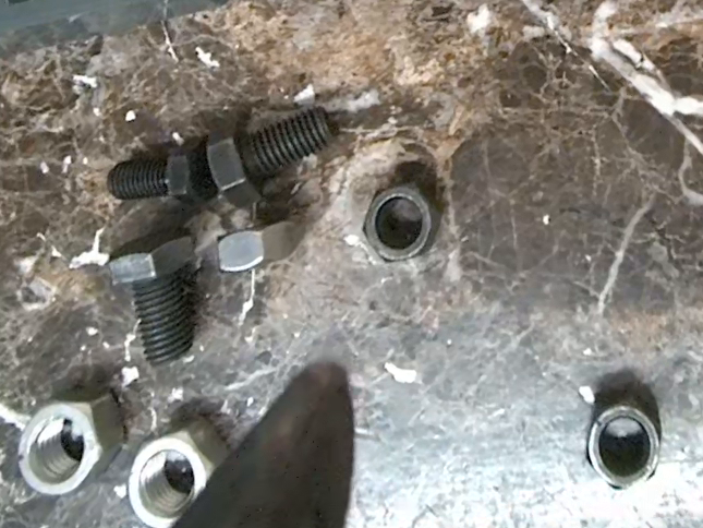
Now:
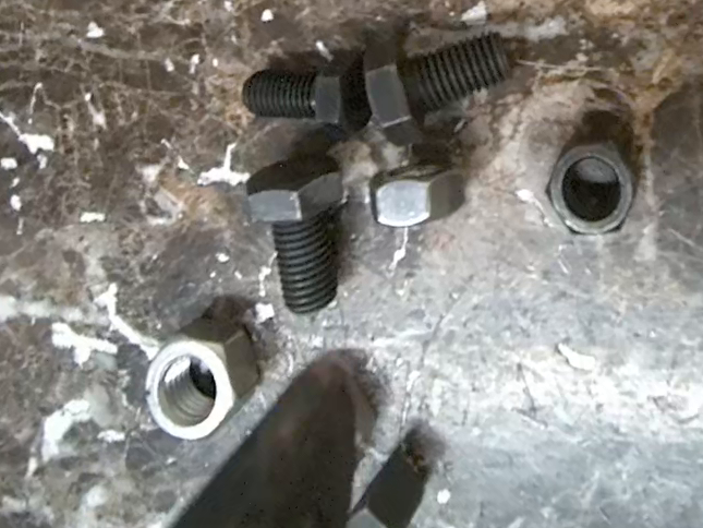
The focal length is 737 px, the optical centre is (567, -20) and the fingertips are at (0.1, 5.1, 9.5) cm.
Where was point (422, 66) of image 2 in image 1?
[257, 139]
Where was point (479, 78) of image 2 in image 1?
[304, 144]
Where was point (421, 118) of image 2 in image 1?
[260, 184]
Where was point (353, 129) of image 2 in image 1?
[203, 200]
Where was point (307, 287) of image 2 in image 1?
[164, 340]
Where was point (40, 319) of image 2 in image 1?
out of view
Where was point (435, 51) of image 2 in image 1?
[269, 127]
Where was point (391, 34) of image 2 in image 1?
[236, 119]
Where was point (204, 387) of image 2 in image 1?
[72, 449]
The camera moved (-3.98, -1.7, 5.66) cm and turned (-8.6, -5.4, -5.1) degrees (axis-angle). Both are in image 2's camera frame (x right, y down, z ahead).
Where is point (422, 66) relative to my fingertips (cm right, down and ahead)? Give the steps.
Match in image 1: (257, 139)
Lens distortion: small
Without the rotation = (257, 139) rotated by (8.6, 5.4, 5.1) degrees = (333, -1)
Disparity in x = 333 - 422 = -89 px
Pixels from centre = 333 - 567 = -234 px
Depth = (focal length * move right - pixels from centre * move ahead) / disparity = (737 * (-3.98) - (-234) * 5.66) / (-89) = (-2933.26 - (-1324.44)) / (-89) = -1608.82 / (-89) = 18.1 cm
Right of the camera = (x - centre x) * depth / focal length = (422 - 567) * 18.1 / 737 = -3.6 cm
Down from the camera = (y - centre y) * depth / focal length = (66 - (-20)) * 18.1 / 737 = 2.1 cm
Offset = (right, down, depth) - fingertips = (-3.6, 2.1, 18.1) - (0.1, 5.1, 9.5) = (-3.7, -3.0, 8.6) cm
Between the fingers? no
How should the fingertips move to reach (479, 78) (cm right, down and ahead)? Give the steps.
Match in image 1: (304, 144)
Lens distortion: small
Without the rotation = (304, 144) rotated by (8.6, 5.4, 5.1) degrees = (376, 8)
Disparity in x = 376 - 479 = -103 px
Pixels from centre = 376 - 567 = -191 px
Depth = (focal length * move right - pixels from centre * move ahead) / disparity = (737 * (-3.98) - (-191) * 5.66) / (-103) = (-2933.26 - (-1081.06)) / (-103) = -1852.2 / (-103) = 18.0 cm
Right of the camera ≈ -2.2 cm
Down from the camera ≈ 2.2 cm
Offset = (right, down, depth) - fingertips = (-2.2, 2.2, 18.0) - (0.1, 5.1, 9.5) = (-2.3, -2.9, 8.5) cm
Between the fingers? no
